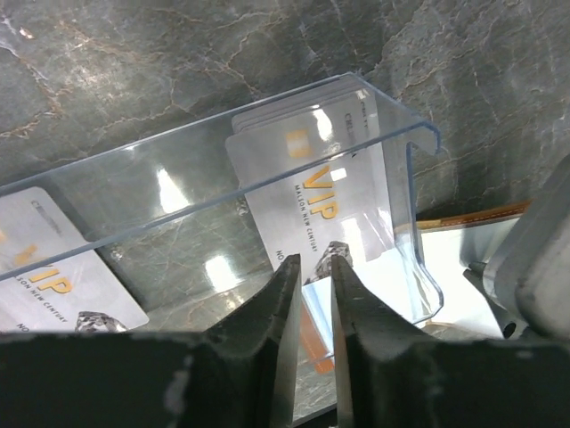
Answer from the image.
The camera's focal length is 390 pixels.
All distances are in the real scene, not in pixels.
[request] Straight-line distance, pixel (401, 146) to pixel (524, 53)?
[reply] Roughly 7.2 centimetres
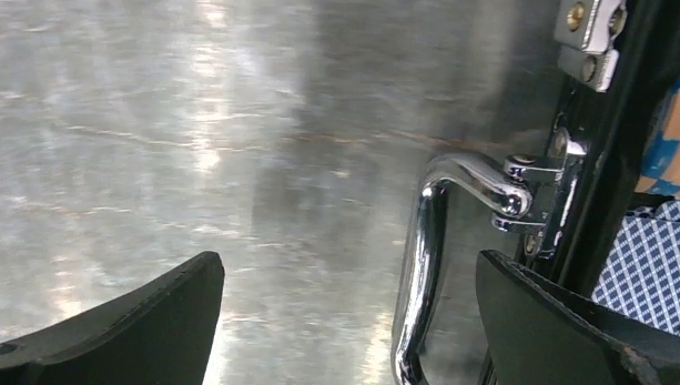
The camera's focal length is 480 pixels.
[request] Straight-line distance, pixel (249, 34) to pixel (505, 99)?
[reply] Roughly 7.7 centimetres
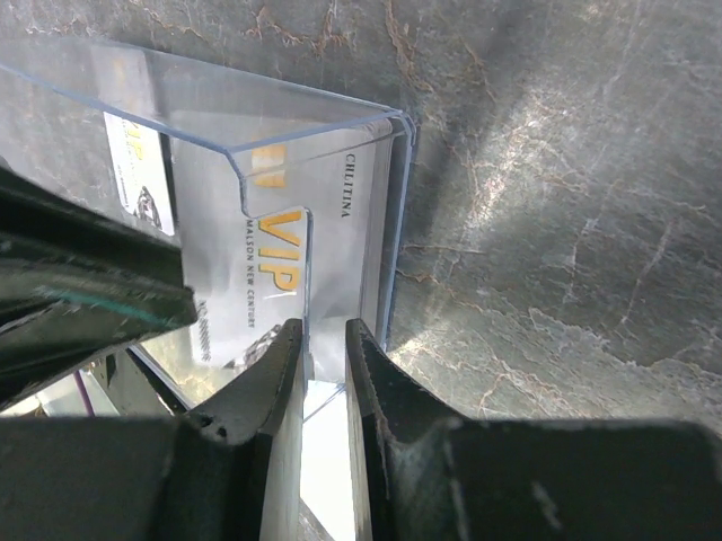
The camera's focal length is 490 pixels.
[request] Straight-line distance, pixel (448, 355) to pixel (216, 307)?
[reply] Roughly 7.7 centimetres
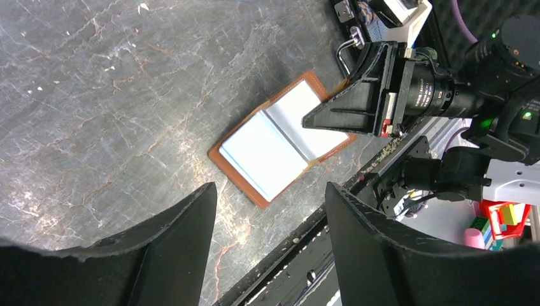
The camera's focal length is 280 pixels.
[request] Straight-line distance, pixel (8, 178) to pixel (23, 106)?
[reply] Roughly 6.1 centimetres
